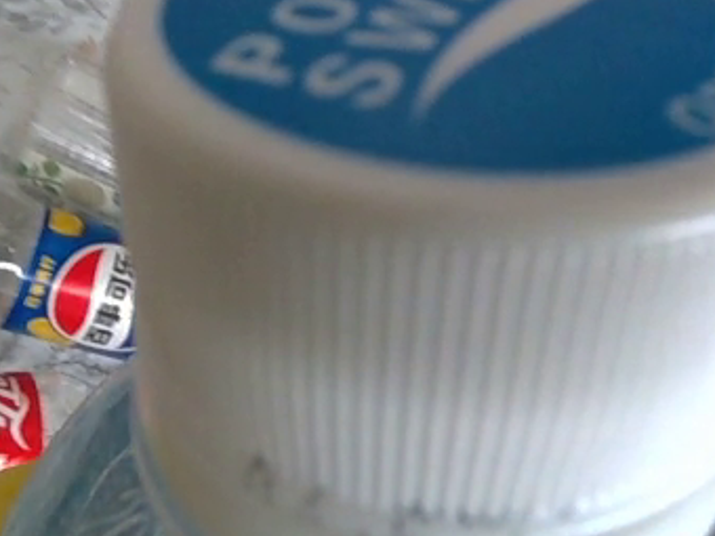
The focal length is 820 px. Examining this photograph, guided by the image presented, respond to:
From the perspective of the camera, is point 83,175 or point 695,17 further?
point 83,175

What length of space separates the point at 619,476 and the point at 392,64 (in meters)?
0.036

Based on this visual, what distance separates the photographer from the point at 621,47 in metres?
0.063

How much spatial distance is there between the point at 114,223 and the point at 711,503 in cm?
36.3

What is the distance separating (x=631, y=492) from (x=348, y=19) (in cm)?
4.4

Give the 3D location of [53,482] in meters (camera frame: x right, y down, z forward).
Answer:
(-0.030, 0.021, 0.084)

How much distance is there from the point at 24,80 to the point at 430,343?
43.1 cm

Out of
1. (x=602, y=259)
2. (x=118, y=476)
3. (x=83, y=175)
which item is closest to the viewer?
(x=602, y=259)

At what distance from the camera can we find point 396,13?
0.066 metres

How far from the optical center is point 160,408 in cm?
7.2

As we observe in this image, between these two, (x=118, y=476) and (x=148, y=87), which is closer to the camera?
(x=148, y=87)

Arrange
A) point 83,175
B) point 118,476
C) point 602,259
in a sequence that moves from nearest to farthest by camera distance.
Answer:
point 602,259 < point 118,476 < point 83,175

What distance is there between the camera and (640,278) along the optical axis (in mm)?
53

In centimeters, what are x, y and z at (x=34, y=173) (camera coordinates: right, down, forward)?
(-15.2, -4.5, 38.5)

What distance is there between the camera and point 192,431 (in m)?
0.069

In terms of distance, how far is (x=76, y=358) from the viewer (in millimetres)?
397

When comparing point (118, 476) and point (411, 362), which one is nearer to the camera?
point (411, 362)

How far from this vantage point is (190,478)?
0.236 feet

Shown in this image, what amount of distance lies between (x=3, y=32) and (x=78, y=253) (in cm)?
16.2

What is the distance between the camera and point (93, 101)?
385mm

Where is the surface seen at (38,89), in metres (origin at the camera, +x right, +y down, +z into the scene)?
(-0.171, -0.096, 0.434)

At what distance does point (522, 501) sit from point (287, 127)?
33mm

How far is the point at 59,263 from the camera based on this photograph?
34.6 cm
